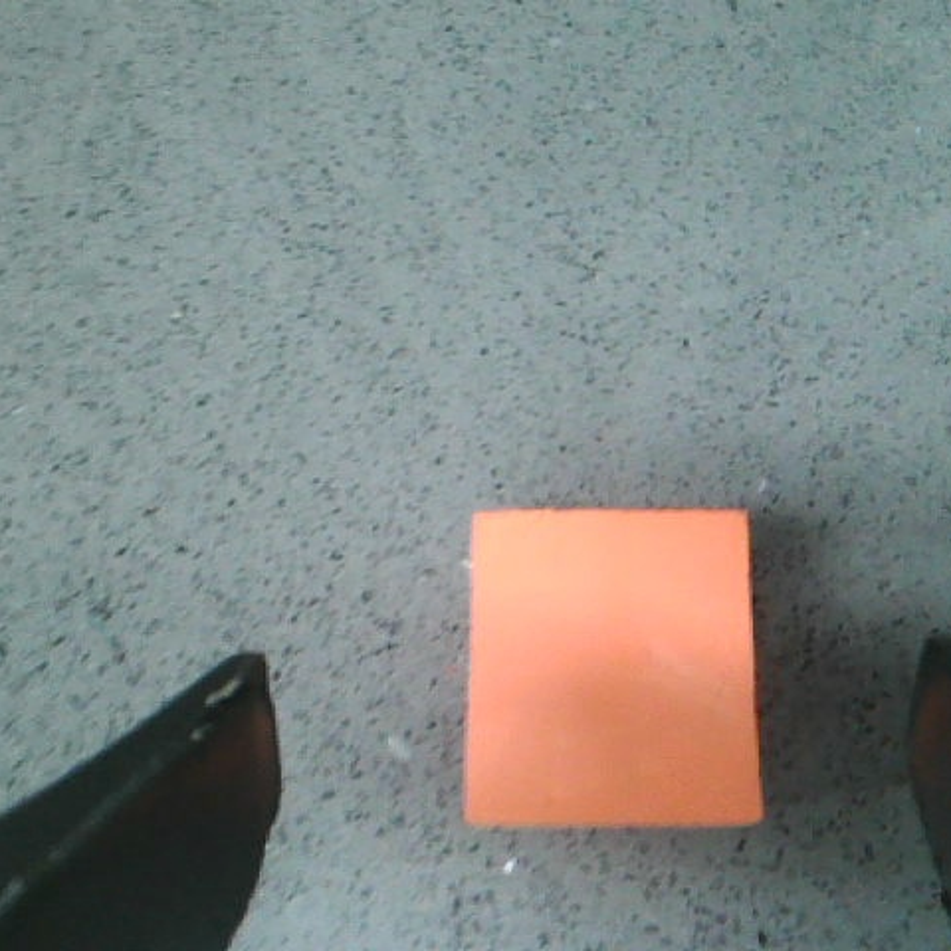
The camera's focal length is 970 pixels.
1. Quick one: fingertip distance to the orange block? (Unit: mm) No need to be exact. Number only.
83
